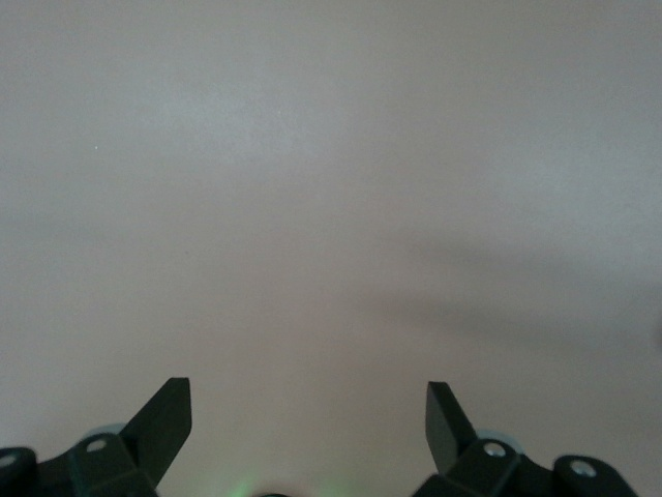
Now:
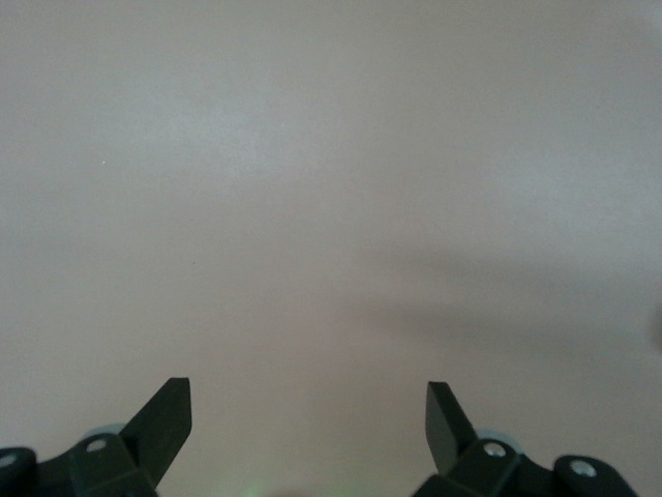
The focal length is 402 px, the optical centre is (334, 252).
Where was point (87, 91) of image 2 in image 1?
[78, 73]
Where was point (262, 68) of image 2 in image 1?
[258, 52]
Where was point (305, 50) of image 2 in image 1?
[303, 32]
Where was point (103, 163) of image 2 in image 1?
[96, 148]
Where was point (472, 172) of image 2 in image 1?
[475, 164]
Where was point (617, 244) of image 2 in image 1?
[625, 242]
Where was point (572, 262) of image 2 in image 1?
[578, 260]
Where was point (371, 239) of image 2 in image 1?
[369, 232]
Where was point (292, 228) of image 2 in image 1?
[287, 219]
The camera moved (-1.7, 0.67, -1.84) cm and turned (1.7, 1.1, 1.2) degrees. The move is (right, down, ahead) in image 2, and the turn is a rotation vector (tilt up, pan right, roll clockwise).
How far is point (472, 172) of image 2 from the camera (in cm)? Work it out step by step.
In image 1: (475, 164)
Lens distortion: small
Corrected for the turn = (475, 164) rotated by (-1.7, -1.1, -1.2) degrees = (464, 174)
Disparity in x = 464 − 472 = -8 px, too small to triangulate
Depth ≈ 60.5 cm
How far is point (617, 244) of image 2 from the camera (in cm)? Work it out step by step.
In image 1: (625, 242)
Lens distortion: small
Corrected for the turn = (625, 242) rotated by (-1.7, -1.1, -1.2) degrees = (613, 248)
Disparity in x = 613 − 617 = -4 px, too small to triangulate
Depth ≈ 61.5 cm
